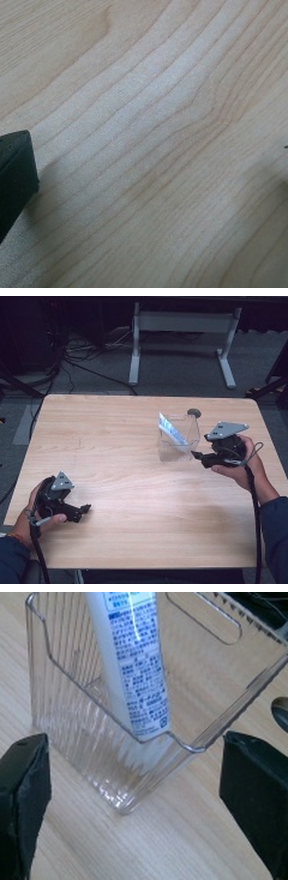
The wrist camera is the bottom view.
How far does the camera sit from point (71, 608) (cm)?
18.3
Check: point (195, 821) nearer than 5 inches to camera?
no
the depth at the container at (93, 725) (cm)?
16.8
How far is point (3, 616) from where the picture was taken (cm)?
27.6
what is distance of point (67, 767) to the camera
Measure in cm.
22.4
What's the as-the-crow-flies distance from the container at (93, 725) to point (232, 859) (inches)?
5.6
